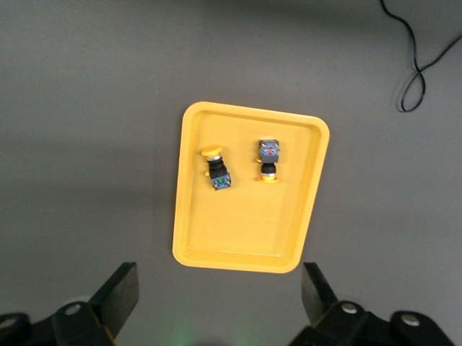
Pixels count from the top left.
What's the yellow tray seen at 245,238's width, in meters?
0.267 meters
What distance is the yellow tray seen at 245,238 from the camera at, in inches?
23.4 inches
